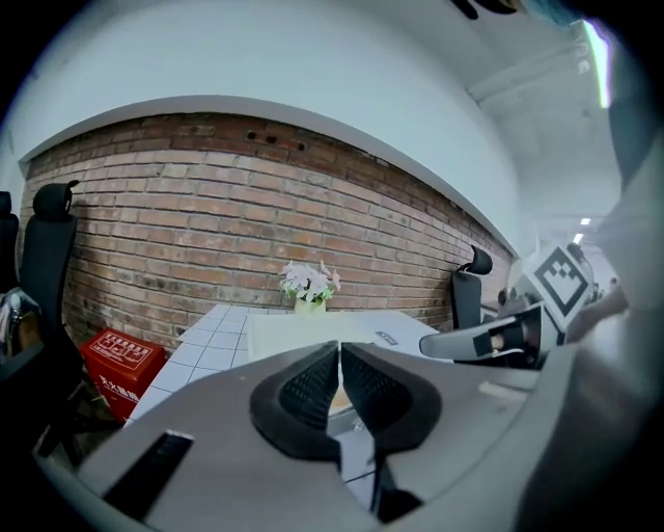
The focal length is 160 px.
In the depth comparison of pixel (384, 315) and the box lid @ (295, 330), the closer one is the box lid @ (295, 330).
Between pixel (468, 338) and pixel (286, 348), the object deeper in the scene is pixel (286, 348).
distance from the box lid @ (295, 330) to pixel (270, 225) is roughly 38.0cm
